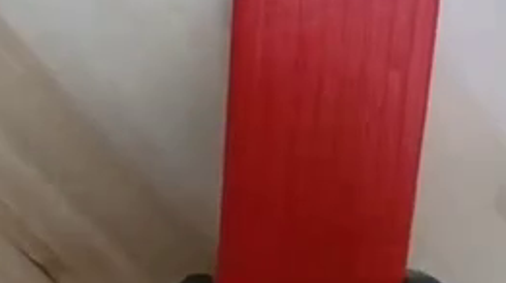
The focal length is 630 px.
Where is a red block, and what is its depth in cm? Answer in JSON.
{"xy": [334, 16], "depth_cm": 8.0}
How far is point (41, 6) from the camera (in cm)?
9.6
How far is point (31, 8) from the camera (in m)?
0.10
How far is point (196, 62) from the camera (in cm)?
9.7
